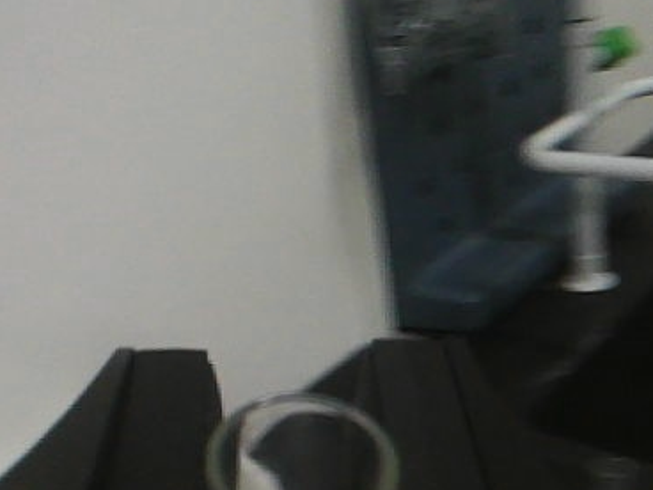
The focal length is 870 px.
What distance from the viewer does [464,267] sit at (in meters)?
0.94

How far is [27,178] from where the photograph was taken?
61.3 centimetres

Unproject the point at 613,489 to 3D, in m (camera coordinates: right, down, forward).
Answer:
(0.209, 0.178, 0.664)

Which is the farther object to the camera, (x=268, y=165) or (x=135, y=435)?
(x=268, y=165)

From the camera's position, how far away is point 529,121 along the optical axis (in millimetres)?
1053

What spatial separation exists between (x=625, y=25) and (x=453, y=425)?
1242 millimetres

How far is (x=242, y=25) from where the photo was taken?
738mm

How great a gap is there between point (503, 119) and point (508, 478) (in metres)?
0.94

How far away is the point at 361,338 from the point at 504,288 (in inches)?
6.18

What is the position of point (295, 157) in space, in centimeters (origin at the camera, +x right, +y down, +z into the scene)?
(-2.9, -8.2, 81.2)

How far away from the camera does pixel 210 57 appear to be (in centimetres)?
71.9

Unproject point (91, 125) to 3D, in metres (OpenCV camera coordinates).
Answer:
(-0.177, -0.090, 0.644)

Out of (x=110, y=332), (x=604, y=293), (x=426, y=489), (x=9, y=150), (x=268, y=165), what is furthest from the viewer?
(x=604, y=293)

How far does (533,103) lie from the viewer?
105.2cm

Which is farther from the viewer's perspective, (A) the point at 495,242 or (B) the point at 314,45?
(A) the point at 495,242

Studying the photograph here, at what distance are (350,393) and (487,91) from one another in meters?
0.38

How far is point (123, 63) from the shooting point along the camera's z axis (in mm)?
657

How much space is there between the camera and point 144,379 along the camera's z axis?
11.7 centimetres

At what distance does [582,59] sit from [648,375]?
13.28 inches

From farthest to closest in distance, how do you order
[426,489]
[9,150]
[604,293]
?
[604,293] → [9,150] → [426,489]

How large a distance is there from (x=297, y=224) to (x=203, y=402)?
0.72 metres

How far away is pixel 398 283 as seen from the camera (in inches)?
35.97

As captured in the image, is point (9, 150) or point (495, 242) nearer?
point (9, 150)
